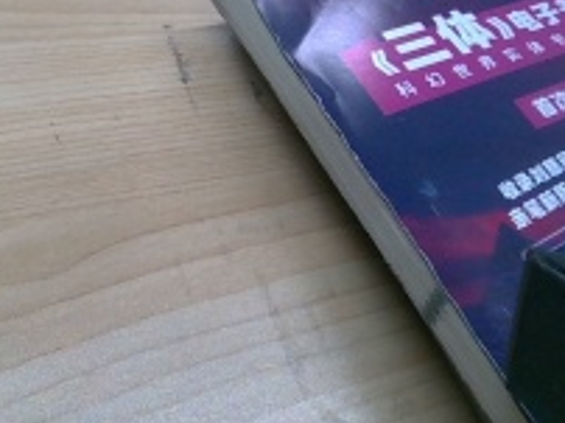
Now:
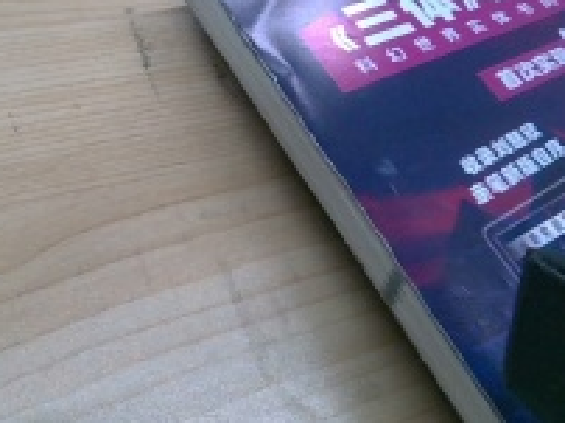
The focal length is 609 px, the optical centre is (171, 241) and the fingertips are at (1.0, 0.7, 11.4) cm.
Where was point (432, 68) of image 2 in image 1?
[470, 94]
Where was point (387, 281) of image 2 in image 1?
[428, 300]
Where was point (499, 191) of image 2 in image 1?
[537, 217]
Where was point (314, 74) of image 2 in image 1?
[356, 96]
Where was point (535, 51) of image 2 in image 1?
out of view
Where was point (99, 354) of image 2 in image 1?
[139, 361]
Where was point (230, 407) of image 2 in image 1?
[268, 418]
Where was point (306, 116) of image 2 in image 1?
[350, 136]
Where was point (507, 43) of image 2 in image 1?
[543, 72]
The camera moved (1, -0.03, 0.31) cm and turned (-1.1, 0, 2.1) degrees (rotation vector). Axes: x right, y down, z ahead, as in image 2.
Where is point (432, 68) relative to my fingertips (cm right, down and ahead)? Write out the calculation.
In image 1: (470, 94)
Lens distortion: small
With the camera's turn undone = (470, 94) rotated by (1.1, 0, -2.1) degrees = (466, 71)
Parallax in x = 466 - 432 = 34 px
Pixels from centre = 466 - 171 = 295 px
Depth = (focal length * move right - pixels from centre * move ahead) / parallax = (609 * 1 - 295 * 0.31) / 34 = (609 - 91.45) / 34 = 517.55 / 34 = 15.2 cm
Right of the camera = (x - centre x) * depth / focal length = (432 - 171) * 15.2 / 609 = 6.5 cm
Down from the camera = (y - centre y) * depth / focal length = (68 - 241) * 15.2 / 609 = -4.3 cm
Offset = (right, down, depth) - fingertips = (6.5, -4.3, 15.2) - (1.0, 0.7, 11.4) = (5.5, -5.0, 3.8) cm
Would closing now pinch that exact spot? no
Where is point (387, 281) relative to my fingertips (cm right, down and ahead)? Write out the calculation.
In image 1: (428, 300)
Lens distortion: small
With the camera's turn undone = (428, 300) rotated by (1.1, 0, -2.1) degrees = (429, 279)
Parallax in x = 429 - 387 = 42 px
Pixels from centre = 429 - 171 = 258 px
Depth = (focal length * move right - pixels from centre * move ahead) / parallax = (609 * 1 - 258 * 0.31) / 42 = (609 - 79.98) / 42 = 529.02 / 42 = 12.6 cm
Right of the camera = (x - centre x) * depth / focal length = (387 - 171) * 12.6 / 609 = 4.5 cm
Down from the camera = (y - centre y) * depth / focal length = (281 - 241) * 12.6 / 609 = 0.8 cm
Offset = (right, down, depth) - fingertips = (4.5, 0.8, 12.6) - (1.0, 0.7, 11.4) = (3.5, 0.1, 1.2) cm
Would closing now pinch that exact spot? maybe
